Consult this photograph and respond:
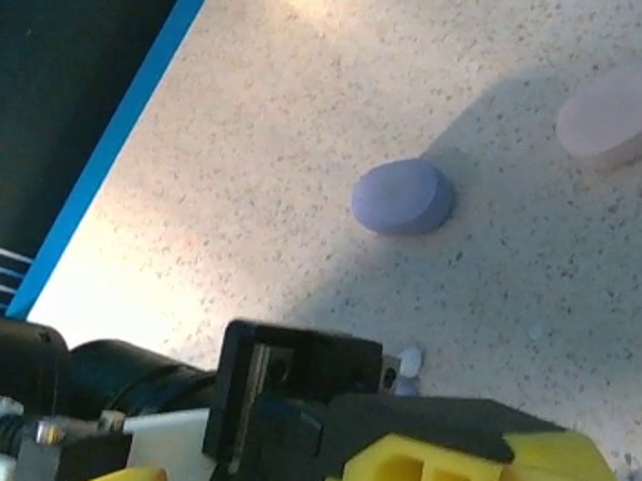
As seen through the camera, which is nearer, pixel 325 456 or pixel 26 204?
pixel 325 456

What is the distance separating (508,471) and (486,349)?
287mm

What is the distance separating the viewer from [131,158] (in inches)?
25.91

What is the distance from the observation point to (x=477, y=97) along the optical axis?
424 millimetres

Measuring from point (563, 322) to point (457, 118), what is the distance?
14.5 cm

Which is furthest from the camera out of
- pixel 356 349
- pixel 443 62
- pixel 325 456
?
pixel 443 62

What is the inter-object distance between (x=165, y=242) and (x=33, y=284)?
0.226 m

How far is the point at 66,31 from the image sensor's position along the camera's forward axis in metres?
0.672

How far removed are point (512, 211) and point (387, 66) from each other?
15.4 centimetres

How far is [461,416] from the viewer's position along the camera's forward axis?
0.483 ft

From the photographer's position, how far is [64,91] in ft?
2.278

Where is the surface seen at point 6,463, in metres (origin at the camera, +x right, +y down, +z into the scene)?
(-0.054, 0.039, 0.122)

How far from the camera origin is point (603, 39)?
1.254 ft

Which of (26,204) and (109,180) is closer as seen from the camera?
(109,180)

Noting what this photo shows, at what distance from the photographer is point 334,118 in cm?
49.8

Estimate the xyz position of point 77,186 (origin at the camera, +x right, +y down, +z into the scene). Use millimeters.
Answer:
(-251, -56, 731)

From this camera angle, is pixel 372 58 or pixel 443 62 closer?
pixel 443 62

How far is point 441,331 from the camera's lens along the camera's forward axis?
1.270 feet

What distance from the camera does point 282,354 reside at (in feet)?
0.573

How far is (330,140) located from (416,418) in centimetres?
36.5

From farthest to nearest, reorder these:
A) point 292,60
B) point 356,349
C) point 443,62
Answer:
point 292,60, point 443,62, point 356,349

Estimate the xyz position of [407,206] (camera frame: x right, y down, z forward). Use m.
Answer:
(0.048, -0.019, 0.398)

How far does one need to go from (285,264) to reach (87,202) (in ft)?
1.015
